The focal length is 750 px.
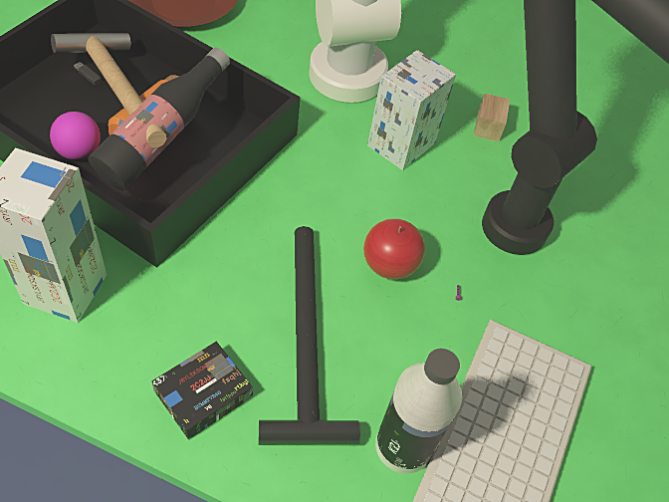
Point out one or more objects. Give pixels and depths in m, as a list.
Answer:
- box [202, 389]: 0.824 m
- block [492, 117]: 1.105 m
- bottle [160, 112]: 0.941 m

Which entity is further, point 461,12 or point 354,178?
point 461,12

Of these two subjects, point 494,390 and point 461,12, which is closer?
point 494,390

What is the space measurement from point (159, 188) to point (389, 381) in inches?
15.96

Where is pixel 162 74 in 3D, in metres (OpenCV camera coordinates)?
(-0.263, -0.271, 1.141)

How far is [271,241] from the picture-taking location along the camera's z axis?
3.226 feet

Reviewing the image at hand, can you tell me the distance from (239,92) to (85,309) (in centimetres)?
39.8

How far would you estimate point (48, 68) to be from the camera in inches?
44.26

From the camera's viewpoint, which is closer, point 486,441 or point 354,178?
point 486,441

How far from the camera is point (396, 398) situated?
0.725 meters

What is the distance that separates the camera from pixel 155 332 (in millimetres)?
890

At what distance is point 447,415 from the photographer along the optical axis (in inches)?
27.88

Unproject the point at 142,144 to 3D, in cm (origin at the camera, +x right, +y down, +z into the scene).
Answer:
(-23.9, -13.2, 92.7)

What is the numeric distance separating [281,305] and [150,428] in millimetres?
216

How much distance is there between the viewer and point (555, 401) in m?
0.876

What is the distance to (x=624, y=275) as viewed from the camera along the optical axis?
1010 mm

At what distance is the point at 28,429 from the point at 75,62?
1.001m

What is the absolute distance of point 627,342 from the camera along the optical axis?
95.0cm
